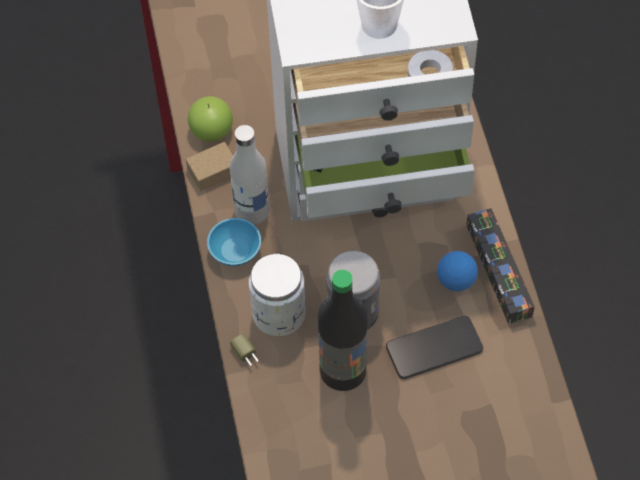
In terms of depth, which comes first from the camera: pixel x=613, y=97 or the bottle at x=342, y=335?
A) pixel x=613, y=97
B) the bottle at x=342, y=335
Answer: B
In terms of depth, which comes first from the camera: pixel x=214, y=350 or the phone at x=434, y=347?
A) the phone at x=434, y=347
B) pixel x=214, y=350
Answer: A
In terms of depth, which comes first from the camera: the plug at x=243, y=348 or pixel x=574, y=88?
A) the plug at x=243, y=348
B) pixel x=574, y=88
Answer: A
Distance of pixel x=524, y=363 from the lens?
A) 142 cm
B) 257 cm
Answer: B
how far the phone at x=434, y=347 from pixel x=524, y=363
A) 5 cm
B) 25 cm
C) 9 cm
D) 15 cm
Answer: D
